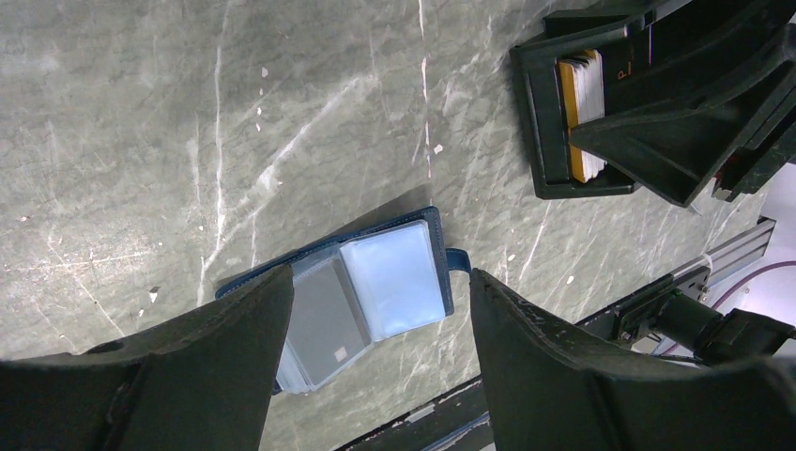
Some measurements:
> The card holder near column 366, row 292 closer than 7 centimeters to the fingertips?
nope
